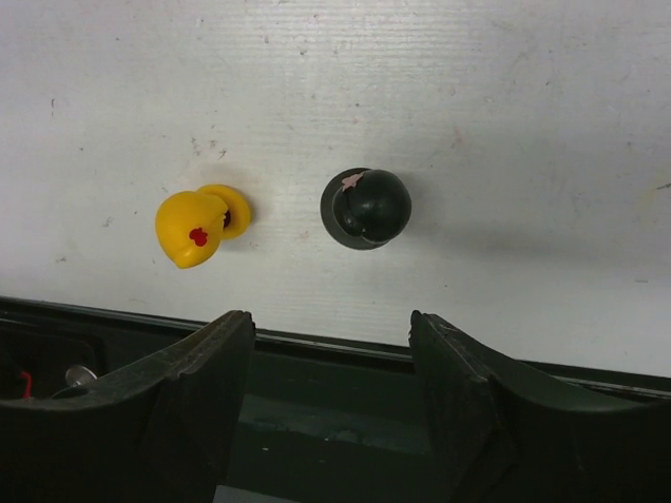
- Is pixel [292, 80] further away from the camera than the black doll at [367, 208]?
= yes
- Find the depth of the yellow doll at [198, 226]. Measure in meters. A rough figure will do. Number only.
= 0.20
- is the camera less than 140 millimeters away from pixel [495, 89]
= no
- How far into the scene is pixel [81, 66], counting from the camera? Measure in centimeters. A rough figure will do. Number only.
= 24
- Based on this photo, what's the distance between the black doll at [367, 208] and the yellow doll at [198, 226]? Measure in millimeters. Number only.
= 85
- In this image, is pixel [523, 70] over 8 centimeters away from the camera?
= yes
